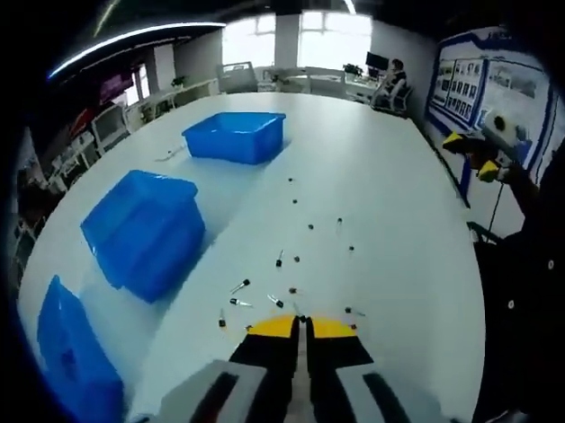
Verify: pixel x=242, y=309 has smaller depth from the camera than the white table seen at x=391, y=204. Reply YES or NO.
YES

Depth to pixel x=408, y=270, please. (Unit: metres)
0.150 m

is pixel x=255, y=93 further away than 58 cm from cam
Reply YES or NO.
YES

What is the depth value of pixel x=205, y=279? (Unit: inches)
6.1 in

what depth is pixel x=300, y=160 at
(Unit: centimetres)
29.3 cm

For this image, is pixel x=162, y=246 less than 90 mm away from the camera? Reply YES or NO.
NO

